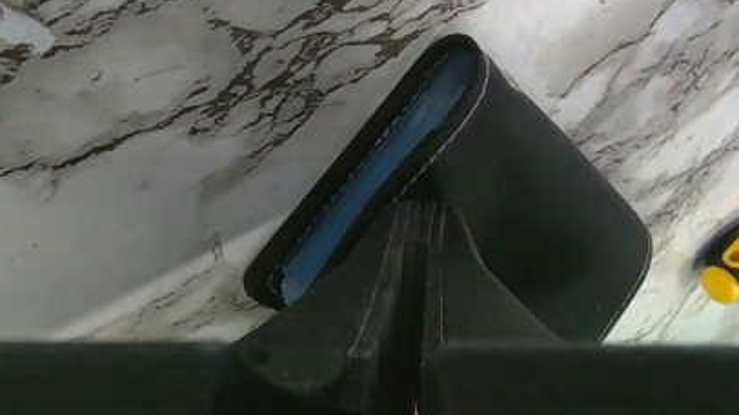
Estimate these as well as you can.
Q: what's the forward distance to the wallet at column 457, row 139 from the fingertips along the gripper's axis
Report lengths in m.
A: 0.012 m
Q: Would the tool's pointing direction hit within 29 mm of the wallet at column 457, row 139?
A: yep
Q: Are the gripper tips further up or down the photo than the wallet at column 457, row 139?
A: down
